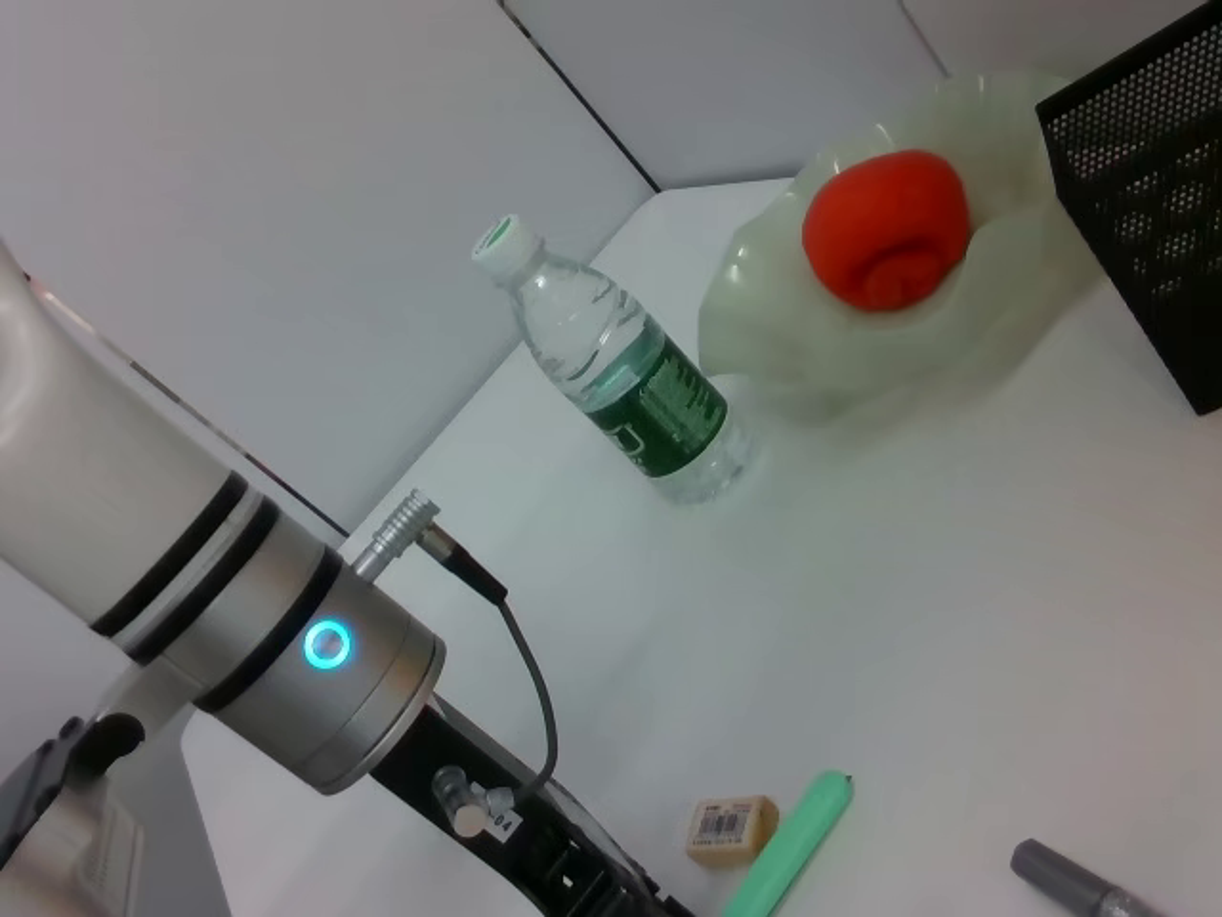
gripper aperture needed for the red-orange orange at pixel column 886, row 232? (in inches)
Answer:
3.3 in
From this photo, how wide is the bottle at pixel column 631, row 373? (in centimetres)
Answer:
5.9 cm
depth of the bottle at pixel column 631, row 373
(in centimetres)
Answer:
57.6 cm
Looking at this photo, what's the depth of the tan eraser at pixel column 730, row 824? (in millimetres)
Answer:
431 mm
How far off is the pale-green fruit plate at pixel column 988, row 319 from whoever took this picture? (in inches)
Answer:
21.4 in
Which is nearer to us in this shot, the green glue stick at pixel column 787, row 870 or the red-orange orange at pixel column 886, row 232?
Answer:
the green glue stick
